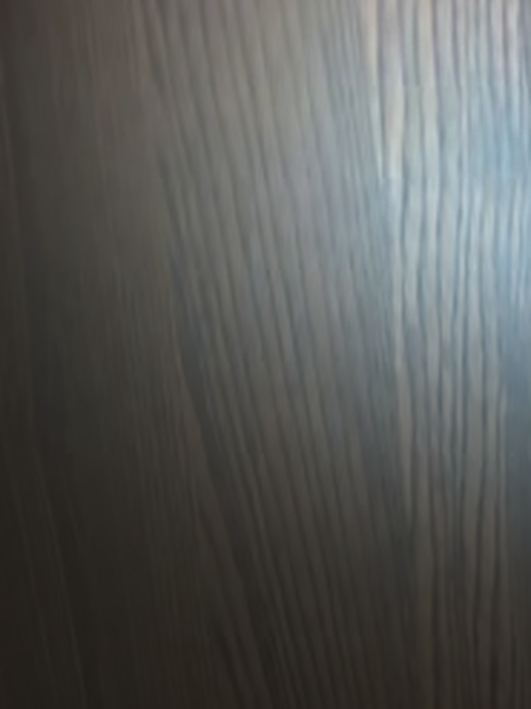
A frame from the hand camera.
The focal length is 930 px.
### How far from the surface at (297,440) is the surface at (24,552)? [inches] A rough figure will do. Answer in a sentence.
The segment joining the surface at (24,552) and the surface at (297,440) has a length of 8 inches.

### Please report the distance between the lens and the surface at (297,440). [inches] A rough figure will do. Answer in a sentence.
The distance between the camera and the surface at (297,440) comes out to 20 inches.

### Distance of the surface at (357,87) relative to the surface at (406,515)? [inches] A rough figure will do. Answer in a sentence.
Measured point to point, the surface at (406,515) and the surface at (357,87) are 8 inches apart.

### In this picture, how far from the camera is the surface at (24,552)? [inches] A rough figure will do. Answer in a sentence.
From the viewpoint of this photo, the surface at (24,552) is 23 inches away.

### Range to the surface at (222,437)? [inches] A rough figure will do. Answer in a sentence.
The camera is separated from the surface at (222,437) by 20 inches.

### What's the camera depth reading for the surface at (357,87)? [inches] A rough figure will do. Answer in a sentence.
In camera coordinates, the surface at (357,87) has a depth of 18 inches.

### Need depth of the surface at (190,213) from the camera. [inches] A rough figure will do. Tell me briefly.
The depth at the surface at (190,213) is 20 inches.

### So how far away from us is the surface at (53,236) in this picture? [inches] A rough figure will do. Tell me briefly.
The depth of the surface at (53,236) is 21 inches.

